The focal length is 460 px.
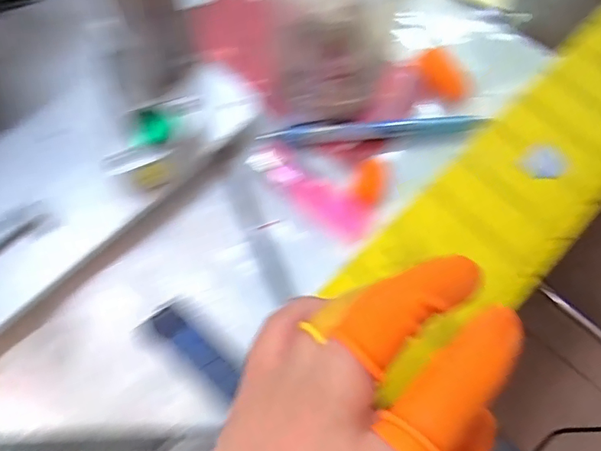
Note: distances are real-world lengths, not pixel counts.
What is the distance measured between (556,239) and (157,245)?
23.3cm

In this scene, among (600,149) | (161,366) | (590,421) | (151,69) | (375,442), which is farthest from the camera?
(590,421)

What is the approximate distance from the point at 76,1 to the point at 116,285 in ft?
0.55

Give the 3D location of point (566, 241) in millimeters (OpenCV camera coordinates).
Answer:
(157, 10, 273)

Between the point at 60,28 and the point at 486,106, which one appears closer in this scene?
the point at 60,28

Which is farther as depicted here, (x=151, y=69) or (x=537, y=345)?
(x=537, y=345)

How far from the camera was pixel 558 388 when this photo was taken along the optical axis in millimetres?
905

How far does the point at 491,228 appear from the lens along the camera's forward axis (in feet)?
0.90

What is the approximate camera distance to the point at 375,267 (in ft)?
0.83

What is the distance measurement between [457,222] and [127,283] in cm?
19.1

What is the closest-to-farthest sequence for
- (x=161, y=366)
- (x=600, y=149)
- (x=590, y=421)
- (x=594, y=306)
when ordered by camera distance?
1. (x=161, y=366)
2. (x=600, y=149)
3. (x=590, y=421)
4. (x=594, y=306)

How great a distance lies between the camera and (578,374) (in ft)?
2.98

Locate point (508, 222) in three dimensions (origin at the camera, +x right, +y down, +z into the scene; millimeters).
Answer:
(123, -2, 275)

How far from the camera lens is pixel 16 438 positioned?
220 mm

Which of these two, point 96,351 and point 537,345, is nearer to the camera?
point 96,351

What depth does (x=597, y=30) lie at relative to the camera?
1.152 feet

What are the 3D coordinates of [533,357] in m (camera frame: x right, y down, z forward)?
(0.470, 0.267, 0.936)

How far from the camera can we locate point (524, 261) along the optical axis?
267mm

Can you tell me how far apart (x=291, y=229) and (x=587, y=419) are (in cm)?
89.9

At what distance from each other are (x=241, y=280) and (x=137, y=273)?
57 millimetres

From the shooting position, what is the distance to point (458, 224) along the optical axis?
10.75 inches

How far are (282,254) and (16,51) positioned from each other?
19.2 cm

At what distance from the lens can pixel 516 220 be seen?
0.28 metres
